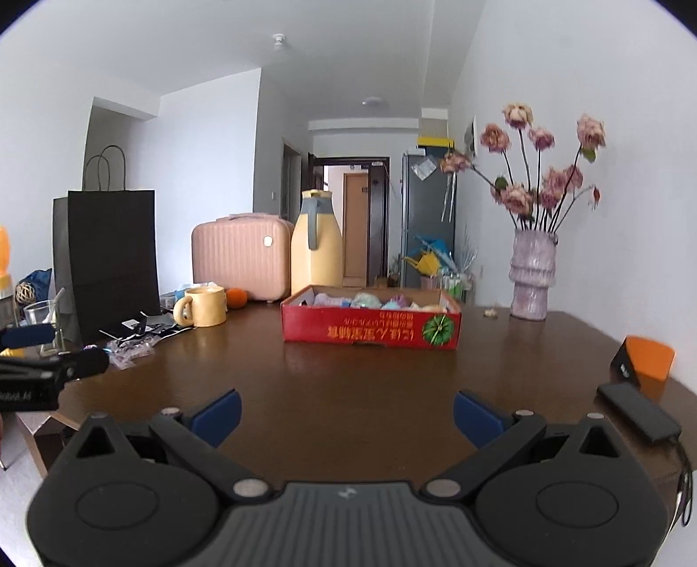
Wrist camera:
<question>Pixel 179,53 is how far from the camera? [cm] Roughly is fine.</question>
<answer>221</answer>
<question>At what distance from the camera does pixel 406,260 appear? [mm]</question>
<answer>3287</answer>
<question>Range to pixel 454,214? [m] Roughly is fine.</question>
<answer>3.26</answer>
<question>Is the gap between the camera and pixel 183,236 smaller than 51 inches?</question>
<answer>no</answer>
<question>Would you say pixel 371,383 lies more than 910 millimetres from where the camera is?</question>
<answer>no</answer>
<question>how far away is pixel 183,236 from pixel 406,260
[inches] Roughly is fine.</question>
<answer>93</answer>
